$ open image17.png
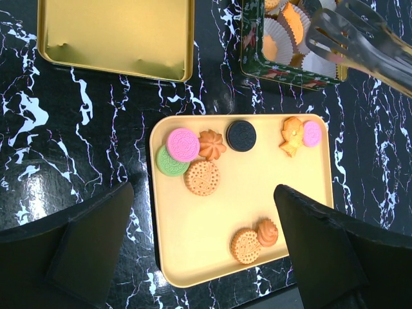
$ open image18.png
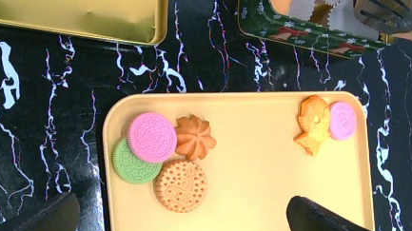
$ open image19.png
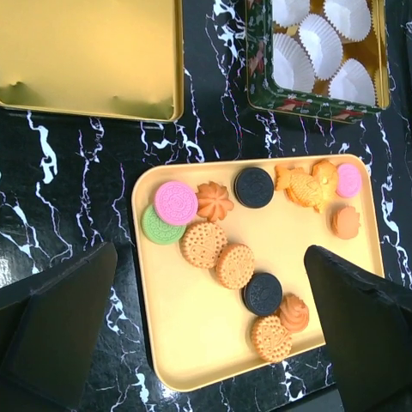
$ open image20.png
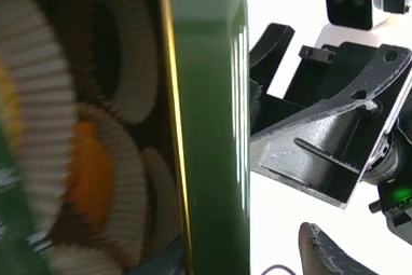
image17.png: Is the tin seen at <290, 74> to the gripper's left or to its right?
right

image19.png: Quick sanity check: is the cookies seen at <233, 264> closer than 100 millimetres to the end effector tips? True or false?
false

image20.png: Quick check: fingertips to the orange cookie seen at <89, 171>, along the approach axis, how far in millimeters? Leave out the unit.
33

